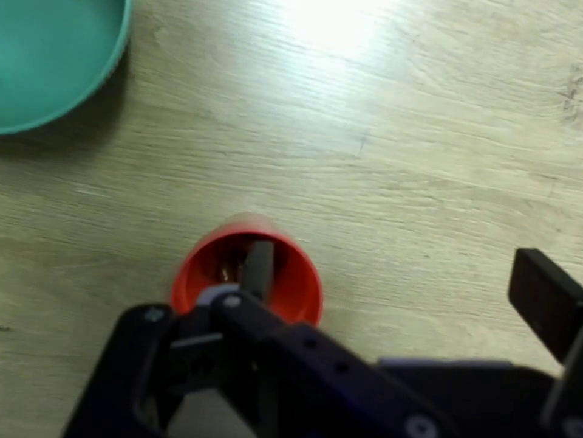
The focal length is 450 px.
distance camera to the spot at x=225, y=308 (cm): 11
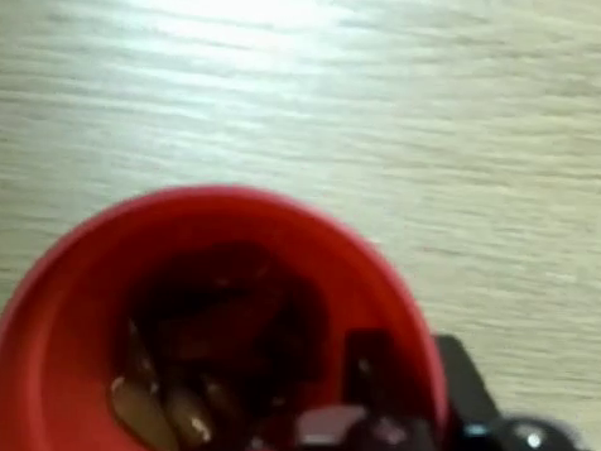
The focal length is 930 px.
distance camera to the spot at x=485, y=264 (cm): 28
